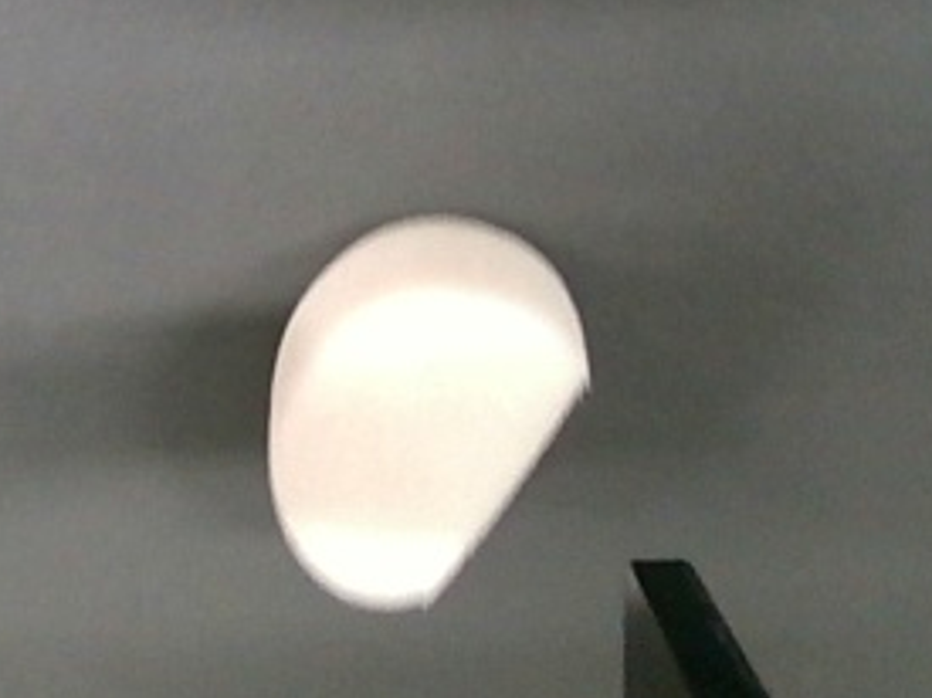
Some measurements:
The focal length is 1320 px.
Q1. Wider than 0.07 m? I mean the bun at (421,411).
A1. No

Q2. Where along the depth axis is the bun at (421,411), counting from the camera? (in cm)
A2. 21.3 cm from the camera.

